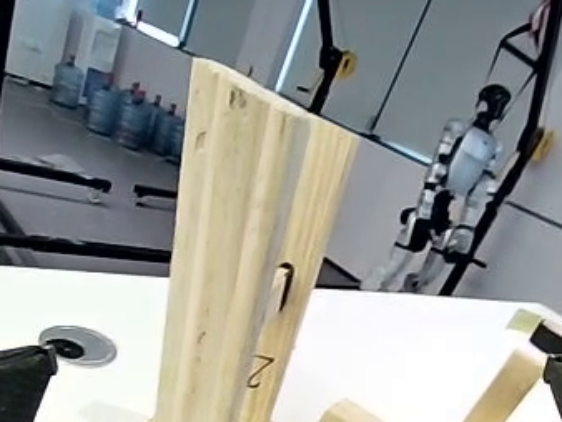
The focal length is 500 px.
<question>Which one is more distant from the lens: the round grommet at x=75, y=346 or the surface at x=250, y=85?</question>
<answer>The round grommet at x=75, y=346, it's more distant.</answer>
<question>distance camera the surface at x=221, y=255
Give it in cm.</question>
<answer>I'd estimate 18.5 cm.</answer>
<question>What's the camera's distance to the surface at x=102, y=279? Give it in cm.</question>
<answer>Looks like 52.2 cm.</answer>
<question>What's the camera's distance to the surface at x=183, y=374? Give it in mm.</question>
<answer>The camera is 210 mm from the surface at x=183, y=374.</answer>
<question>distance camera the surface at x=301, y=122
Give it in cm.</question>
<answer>16.7 cm from the camera.</answer>
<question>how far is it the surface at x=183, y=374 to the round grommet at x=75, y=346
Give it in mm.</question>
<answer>Around 229 mm, point to point.</answer>
